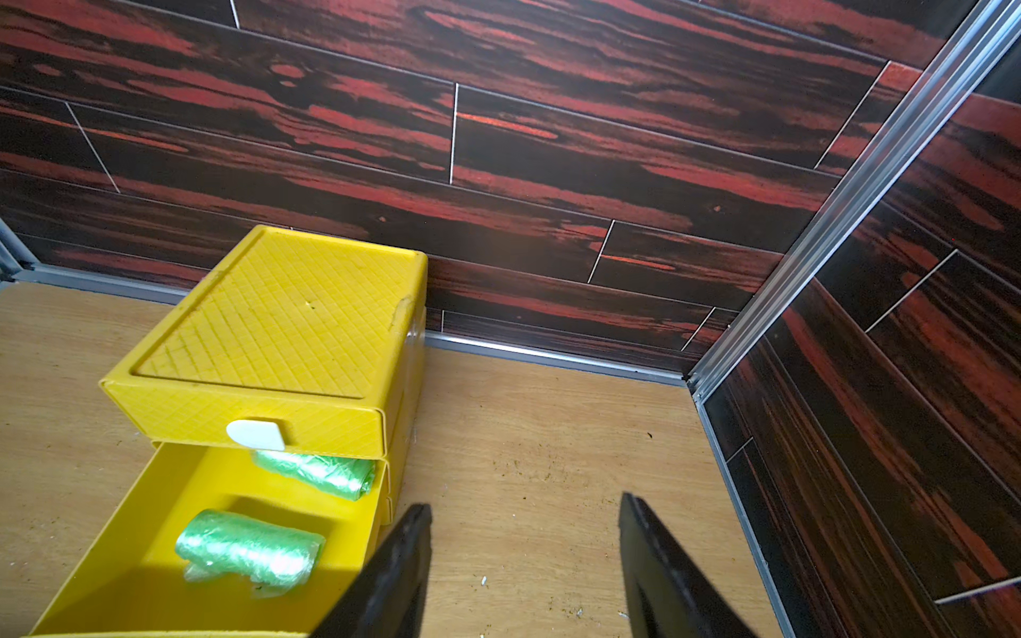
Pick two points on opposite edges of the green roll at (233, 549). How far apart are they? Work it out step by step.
Real span ~ 10.7 cm
Edges: (176, 541), (315, 562)
Span in the image = sqrt((315 - 176)**2 + (562 - 541)**2) = 141 px
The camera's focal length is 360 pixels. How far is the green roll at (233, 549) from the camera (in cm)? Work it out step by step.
Depth = focal length * real span / span in the image = 360 * 10.7 / 141 = 27.3 cm
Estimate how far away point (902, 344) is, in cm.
39.3
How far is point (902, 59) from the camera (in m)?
0.38
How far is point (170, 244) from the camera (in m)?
0.56
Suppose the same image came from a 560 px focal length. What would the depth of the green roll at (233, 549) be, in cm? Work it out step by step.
Depth = focal length * real span / span in the image = 560 * 10.7 / 141 = 42.5 cm
